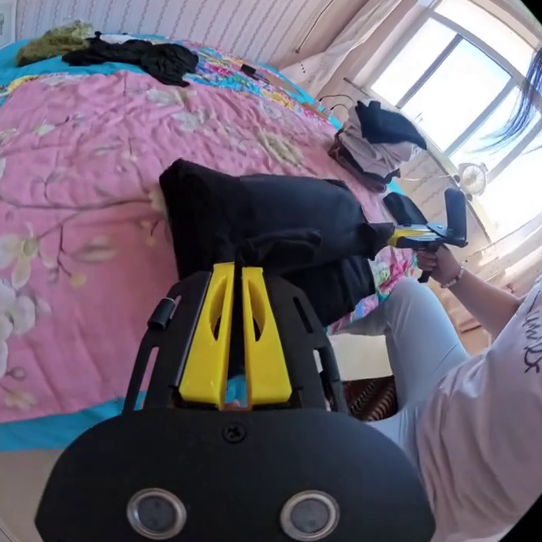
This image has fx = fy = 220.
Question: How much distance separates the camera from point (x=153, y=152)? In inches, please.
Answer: I'd estimate 12.4 in.

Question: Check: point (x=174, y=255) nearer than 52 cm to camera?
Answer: yes

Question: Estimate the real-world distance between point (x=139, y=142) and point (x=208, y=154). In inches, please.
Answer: 5.7 in

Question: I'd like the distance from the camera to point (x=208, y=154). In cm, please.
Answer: It's about 40.0 cm away.

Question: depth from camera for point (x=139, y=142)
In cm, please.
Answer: I'd say 30.5 cm.

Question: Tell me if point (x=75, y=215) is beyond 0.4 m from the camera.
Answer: no

